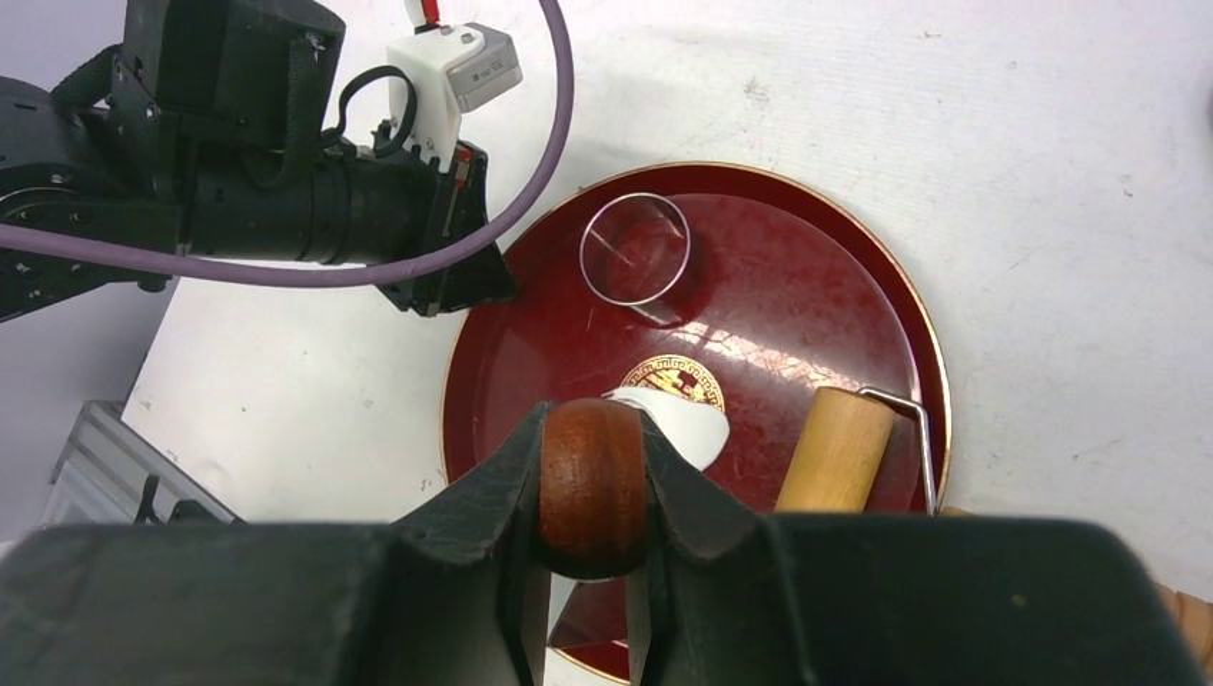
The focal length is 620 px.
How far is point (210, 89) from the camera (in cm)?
23.3
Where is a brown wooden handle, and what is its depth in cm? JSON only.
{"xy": [848, 425], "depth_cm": 30.4}
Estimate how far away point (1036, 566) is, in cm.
3.2
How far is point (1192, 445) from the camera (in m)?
0.28
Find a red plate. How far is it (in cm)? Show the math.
Location: (810, 320)
Endpoints: (476, 309), (941, 359)
Apparent size = √((941 − 476)² + (359 − 309)²) = 468 px
Real size ≈ 29.0 cm
Depth = focal length × real size ÷ apparent size = 620 × 29.0 ÷ 468 = 38.4 cm
